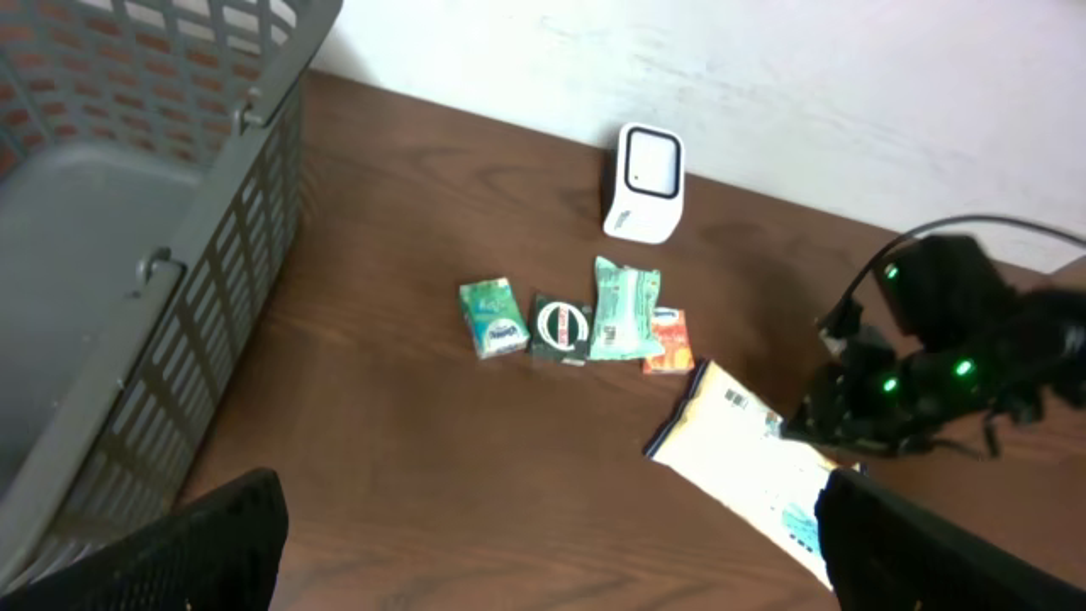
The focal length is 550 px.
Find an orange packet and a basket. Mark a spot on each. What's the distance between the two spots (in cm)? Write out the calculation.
Orange packet: at (672, 362), depth ≈ 59.2 cm
Basket: at (153, 95), depth ≈ 47.4 cm
Difference in the image plane ≈ 53.6 cm
Depth difference = 59.2 − 47.4 = 11.8 cm
Total distance = √(difference in the image plane² + depth difference²) = √(53.6² + 11.8²) = 54.9 cm
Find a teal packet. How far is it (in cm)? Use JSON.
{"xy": [623, 340], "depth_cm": 57.6}
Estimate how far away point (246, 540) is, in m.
0.088
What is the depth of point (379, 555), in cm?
45.0
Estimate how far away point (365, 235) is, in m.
0.585
